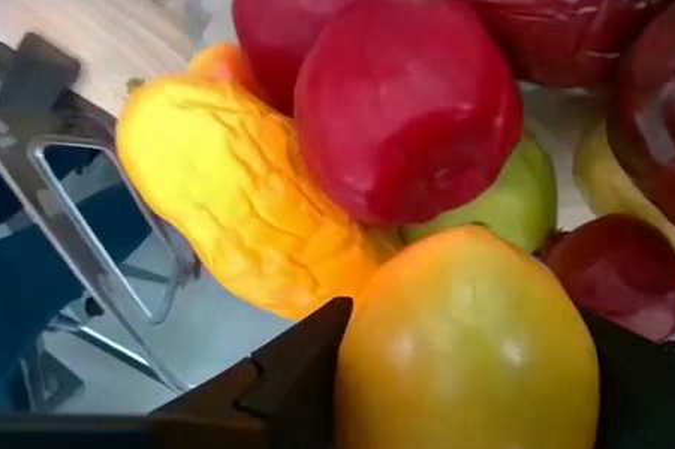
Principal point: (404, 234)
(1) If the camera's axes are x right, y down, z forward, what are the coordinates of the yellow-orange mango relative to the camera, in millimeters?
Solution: [9, 19, 70]
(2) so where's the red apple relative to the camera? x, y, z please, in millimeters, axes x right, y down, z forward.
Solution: [-1, -31, 115]
